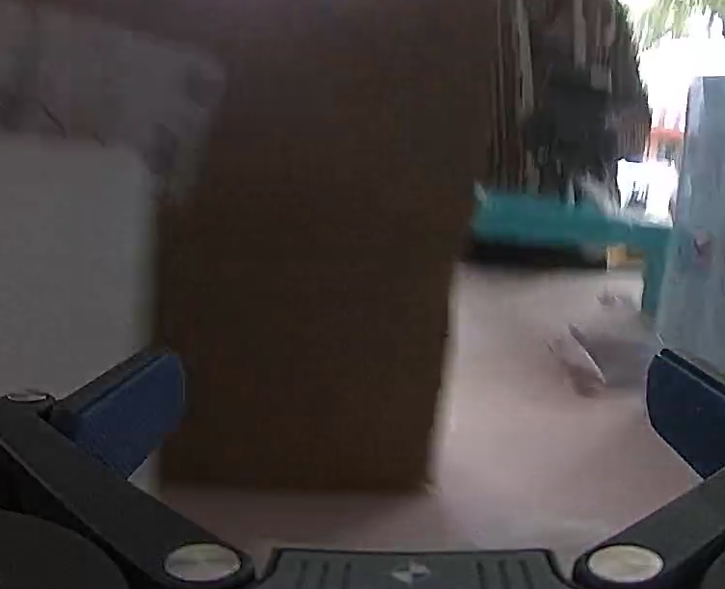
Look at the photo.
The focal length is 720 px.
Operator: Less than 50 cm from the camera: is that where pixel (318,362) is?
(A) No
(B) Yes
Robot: B
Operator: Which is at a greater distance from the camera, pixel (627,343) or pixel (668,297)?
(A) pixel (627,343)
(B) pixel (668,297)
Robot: A
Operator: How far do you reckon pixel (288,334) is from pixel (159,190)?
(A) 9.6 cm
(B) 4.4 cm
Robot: A
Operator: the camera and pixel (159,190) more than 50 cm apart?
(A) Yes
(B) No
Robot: B
